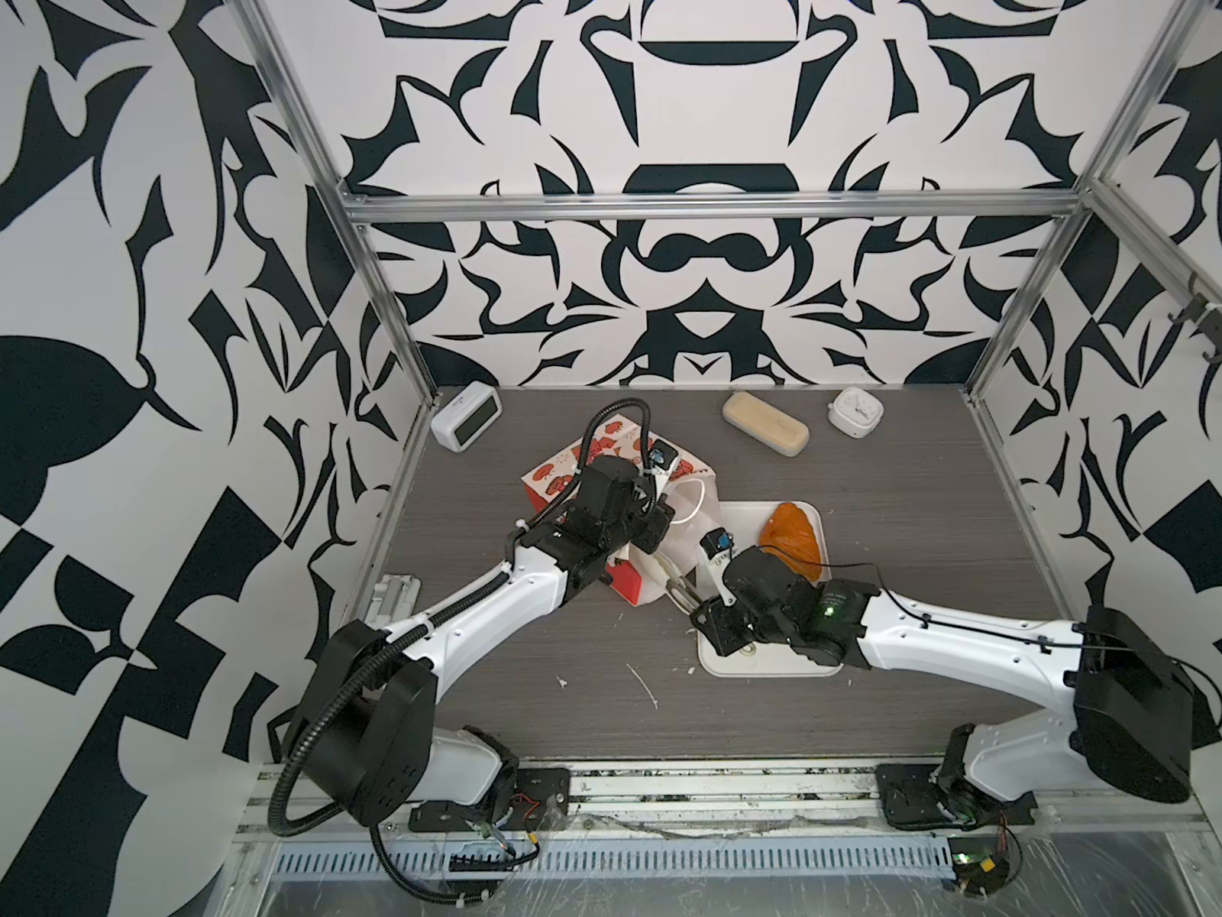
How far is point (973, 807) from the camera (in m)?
0.645
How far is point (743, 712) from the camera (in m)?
0.822
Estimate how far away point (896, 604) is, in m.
0.560
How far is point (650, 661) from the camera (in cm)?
87.1
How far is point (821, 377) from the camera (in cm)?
126.4
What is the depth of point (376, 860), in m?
0.700
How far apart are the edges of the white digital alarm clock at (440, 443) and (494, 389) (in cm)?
14.5
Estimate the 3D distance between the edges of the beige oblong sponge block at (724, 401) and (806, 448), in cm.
18.9
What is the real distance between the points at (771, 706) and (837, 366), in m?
0.711
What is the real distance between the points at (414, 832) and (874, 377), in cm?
113.1
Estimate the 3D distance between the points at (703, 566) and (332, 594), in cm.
63.9
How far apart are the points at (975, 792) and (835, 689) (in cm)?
22.7
